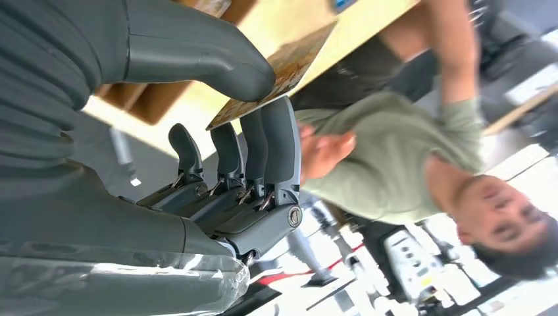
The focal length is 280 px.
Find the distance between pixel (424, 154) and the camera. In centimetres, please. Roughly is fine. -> Maybe 68cm.
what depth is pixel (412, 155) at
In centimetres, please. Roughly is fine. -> I'd estimate 68cm.
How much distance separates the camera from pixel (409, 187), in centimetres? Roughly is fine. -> The camera is 68cm from pixel (409, 187).
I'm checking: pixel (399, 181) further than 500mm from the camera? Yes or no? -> yes
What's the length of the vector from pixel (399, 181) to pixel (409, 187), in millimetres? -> About 28mm, straight-line.
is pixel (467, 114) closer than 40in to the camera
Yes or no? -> yes
